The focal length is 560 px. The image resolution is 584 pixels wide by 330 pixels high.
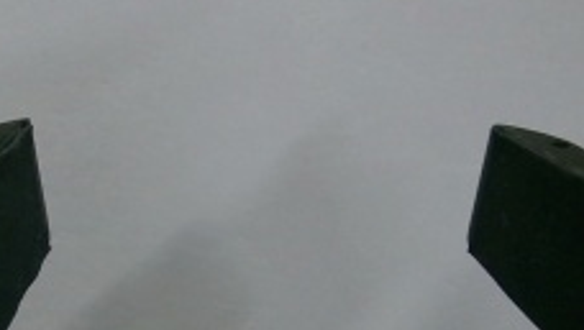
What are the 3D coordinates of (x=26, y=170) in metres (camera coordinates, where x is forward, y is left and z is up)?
(0.089, 0.045, -0.001)

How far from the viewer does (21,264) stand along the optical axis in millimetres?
87

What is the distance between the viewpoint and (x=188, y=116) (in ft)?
0.52

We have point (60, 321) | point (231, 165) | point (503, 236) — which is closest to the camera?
point (503, 236)

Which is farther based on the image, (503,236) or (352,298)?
(352,298)

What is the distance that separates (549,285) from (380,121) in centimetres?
8.9

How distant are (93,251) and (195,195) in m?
0.03

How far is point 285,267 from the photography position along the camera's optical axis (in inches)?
5.68

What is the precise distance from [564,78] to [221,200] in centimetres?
12.1

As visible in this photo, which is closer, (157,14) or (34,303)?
(34,303)

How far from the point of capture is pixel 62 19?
0.544 feet

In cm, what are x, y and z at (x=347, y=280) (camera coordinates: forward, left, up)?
(14.6, -1.4, -3.0)

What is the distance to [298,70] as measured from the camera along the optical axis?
17.4 cm

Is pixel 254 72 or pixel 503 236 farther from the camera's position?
pixel 254 72

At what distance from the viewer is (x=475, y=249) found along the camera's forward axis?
10.8 centimetres

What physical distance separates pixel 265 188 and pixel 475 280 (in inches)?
2.42

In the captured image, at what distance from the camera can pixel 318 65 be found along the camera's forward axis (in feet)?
0.58

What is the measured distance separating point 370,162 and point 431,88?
0.04 metres

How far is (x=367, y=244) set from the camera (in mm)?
152

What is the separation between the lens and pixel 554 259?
0.290 ft

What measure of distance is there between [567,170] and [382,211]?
7.4 centimetres

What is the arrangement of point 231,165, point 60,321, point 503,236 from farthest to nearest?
point 231,165, point 60,321, point 503,236

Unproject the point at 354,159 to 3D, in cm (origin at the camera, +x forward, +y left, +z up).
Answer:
(16.3, -1.7, 0.1)
